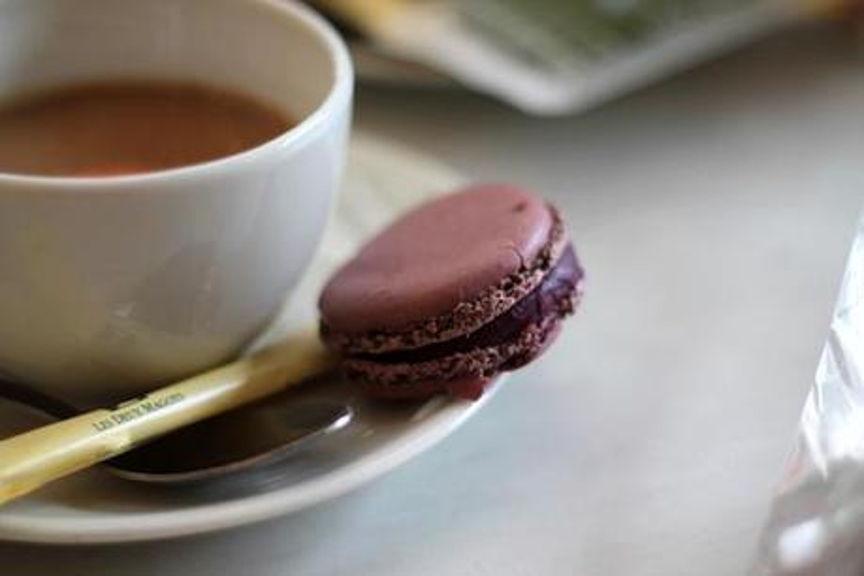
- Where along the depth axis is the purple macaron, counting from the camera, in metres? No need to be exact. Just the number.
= 0.34
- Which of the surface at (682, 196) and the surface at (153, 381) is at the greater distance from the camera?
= surface at (682, 196)
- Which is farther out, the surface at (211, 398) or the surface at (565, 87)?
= surface at (565, 87)
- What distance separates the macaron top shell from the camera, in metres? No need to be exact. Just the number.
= 0.35
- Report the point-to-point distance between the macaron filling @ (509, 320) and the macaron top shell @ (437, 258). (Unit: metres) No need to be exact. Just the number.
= 0.02
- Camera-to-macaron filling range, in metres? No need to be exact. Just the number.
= 0.34
